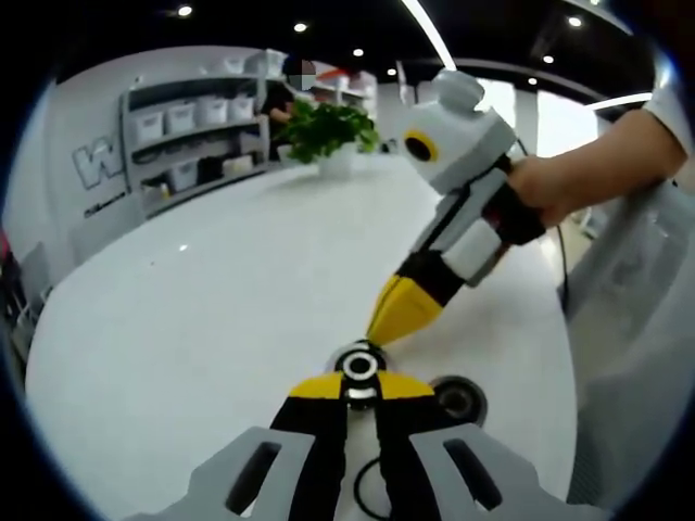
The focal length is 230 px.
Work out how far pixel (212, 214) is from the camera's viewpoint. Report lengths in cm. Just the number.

52.5

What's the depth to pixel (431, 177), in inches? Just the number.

6.2

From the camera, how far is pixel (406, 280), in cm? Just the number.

12.4

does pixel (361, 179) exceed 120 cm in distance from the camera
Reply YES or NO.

NO.

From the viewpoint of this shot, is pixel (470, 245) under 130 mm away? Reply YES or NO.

YES.

